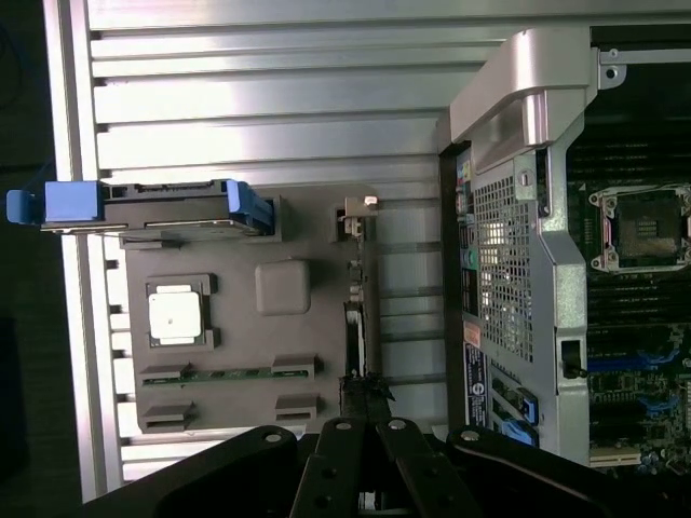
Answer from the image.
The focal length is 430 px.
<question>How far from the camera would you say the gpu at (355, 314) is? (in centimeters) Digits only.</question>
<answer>30.4</answer>
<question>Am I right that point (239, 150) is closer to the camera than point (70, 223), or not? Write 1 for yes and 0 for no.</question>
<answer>0</answer>
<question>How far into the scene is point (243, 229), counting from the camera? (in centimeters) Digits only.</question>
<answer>26.8</answer>
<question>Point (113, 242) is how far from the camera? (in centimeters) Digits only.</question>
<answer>37.3</answer>
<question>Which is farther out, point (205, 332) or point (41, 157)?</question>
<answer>point (41, 157)</answer>
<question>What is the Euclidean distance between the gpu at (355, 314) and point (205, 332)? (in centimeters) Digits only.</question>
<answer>14.0</answer>
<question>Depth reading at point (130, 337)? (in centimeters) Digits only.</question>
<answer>37.5</answer>
